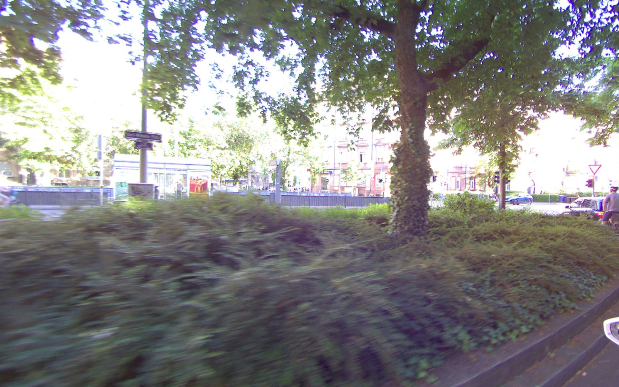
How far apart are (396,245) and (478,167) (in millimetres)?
58023

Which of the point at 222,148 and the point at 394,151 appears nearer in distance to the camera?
the point at 394,151

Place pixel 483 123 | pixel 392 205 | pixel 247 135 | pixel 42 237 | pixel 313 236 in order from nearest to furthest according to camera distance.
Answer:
pixel 42 237 < pixel 313 236 < pixel 392 205 < pixel 483 123 < pixel 247 135

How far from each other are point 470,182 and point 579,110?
48630 mm

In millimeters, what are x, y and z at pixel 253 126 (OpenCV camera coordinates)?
(-6614, -7561, 36305)

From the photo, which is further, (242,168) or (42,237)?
(242,168)

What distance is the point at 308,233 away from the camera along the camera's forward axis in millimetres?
4967

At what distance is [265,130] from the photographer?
35727 mm

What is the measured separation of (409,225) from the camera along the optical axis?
18.8 feet

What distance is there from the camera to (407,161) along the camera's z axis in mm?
5845

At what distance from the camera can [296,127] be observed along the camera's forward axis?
1077cm

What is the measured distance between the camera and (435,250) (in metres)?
4.92

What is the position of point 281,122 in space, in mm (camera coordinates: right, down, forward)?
(-1044, -2480, 11111)

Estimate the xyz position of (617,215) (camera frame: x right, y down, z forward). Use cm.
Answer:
(1054, 67, 1096)

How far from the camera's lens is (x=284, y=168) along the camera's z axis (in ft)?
137

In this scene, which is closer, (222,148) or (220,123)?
(222,148)

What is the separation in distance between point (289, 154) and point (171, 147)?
14.1 metres

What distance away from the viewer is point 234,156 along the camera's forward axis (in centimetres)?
3727

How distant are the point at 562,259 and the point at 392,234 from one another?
2.57 metres

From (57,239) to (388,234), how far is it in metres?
4.77

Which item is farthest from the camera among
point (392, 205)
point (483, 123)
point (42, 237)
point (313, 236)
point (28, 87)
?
point (483, 123)

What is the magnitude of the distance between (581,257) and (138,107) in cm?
1195

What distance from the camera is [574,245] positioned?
5055mm
